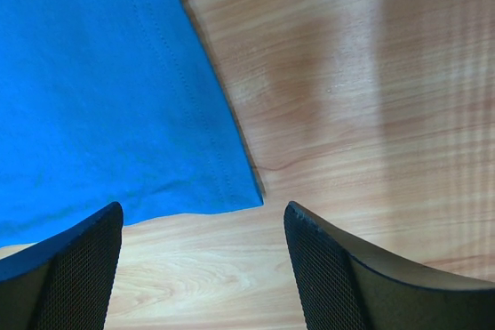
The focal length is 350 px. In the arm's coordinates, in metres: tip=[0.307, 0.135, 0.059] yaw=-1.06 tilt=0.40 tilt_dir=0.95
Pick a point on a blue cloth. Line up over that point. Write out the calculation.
Blue cloth: pixel (75, 97)
Going straight down, the gripper lands at: (218, 165)
Error right in the picture ≈ -0.076 m
Error up in the picture ≈ 0.034 m
Picture right, in the arm's axes = (cos(yaw), sin(yaw)) = (cos(-1.06), sin(-1.06)) = (0.489, -0.872)
Picture up, in the arm's axes = (-sin(yaw), cos(yaw)) = (0.872, 0.489)
Move = error right * picture right + error up * picture up = -0.076 * (0.489, -0.872) + 0.034 * (0.872, 0.489) = (-0.008, 0.083) m
Target = tip + move = (0.307, 0.135) + (-0.008, 0.083) = (0.299, 0.218) m
Length of the move = sqrt((-0.008)^2 + 0.083^2) = 0.083 m
Lined up before the move (within 0.02 m)? 0.083 >= 0.02, so no
